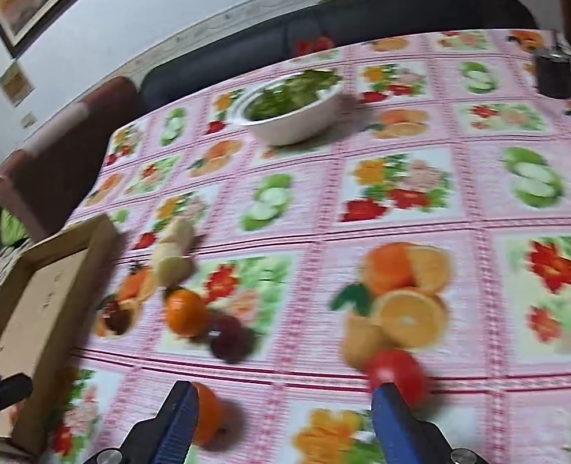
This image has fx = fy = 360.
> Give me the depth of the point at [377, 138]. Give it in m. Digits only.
0.368
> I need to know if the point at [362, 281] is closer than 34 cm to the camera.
yes
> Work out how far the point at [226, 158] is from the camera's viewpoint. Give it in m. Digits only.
0.469
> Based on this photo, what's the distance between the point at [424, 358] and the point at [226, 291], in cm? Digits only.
16.0
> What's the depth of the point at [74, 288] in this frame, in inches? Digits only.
12.3
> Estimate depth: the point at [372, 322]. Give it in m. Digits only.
0.205
